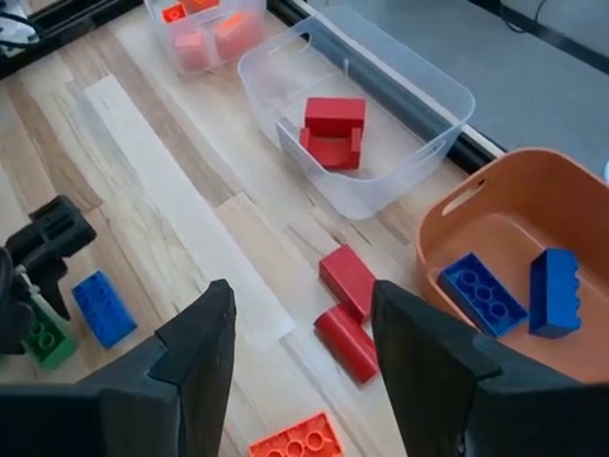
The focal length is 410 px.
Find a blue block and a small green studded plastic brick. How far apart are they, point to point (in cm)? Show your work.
Blue block: at (475, 290), depth: about 31.9 cm
Small green studded plastic brick: at (48, 343), depth: about 36.2 cm
Difference in the image plane: about 35.9 cm
Depth difference = 36.2 - 31.9 = 4.3 cm
Distance = sqrt(difference in the image plane^2 + depth difference^2) = sqrt(35.9^2 + 4.3^2) = 36.2 cm
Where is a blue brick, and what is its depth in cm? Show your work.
Pixel: (553, 267)
Edge pixels: (555, 248), (555, 337)
Apparent size = 337 - 248 = 89 px
Real size: about 6.9 cm
Distance = focal length * real size / apparent size = 410 * 6.9 / 89 = 31.8 cm
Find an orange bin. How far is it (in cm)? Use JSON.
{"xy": [530, 205], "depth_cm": 35.5}
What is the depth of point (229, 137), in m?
0.469
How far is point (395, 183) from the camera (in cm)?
36.5
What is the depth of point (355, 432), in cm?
31.6
